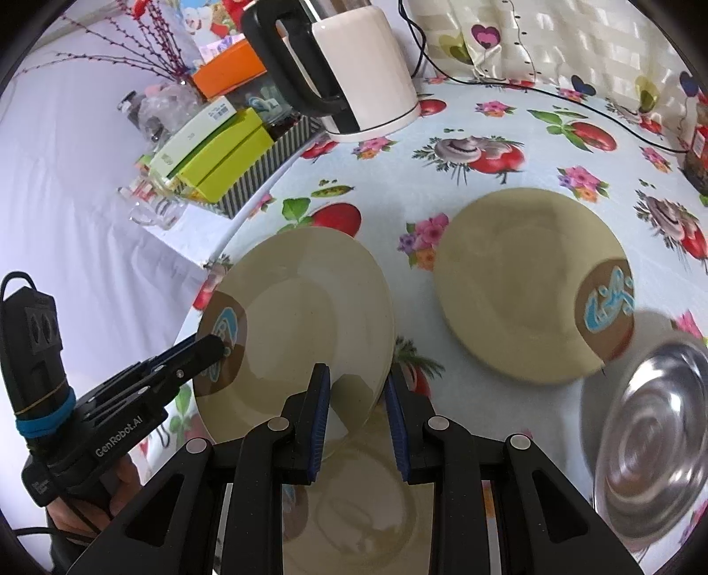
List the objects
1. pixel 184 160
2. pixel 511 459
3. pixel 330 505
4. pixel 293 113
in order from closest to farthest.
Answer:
pixel 511 459
pixel 330 505
pixel 184 160
pixel 293 113

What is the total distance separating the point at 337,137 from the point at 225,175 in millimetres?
180

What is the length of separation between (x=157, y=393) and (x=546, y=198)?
0.946ft

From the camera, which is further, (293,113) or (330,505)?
(293,113)

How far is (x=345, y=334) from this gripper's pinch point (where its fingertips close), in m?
0.021

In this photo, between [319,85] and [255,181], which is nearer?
[319,85]

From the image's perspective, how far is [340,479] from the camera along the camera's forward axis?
0.151m

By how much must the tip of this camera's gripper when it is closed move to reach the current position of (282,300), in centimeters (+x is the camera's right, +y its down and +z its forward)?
(-4.4, -3.7, 3.1)

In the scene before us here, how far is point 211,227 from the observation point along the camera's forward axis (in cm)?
37.9

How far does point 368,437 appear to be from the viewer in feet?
0.505

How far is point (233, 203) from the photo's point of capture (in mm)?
348

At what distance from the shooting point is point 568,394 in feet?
0.394

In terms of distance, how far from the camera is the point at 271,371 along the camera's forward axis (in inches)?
6.01

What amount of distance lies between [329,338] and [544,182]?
9.10 inches

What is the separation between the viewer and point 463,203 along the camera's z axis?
21.1 centimetres

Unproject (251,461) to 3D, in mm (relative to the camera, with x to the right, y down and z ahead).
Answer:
(-27, 42, 59)

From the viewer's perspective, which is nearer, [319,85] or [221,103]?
[319,85]

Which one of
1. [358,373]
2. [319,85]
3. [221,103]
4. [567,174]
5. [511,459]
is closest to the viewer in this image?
[511,459]

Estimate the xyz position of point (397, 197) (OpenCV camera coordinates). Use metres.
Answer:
(0.042, -0.098, 0.243)

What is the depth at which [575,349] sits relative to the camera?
0.119 metres

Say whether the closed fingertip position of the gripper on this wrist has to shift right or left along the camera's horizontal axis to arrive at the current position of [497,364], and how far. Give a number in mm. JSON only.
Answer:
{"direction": "right", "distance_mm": 80}

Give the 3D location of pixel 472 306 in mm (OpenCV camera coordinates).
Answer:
(75, 3, 160)

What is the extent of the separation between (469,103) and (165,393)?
45.5 centimetres

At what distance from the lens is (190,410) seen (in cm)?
23.5

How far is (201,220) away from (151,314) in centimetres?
72.5

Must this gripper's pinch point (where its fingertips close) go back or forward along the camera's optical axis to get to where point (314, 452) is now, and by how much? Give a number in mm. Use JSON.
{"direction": "back", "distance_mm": 58}

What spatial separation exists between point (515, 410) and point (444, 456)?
0.341 feet
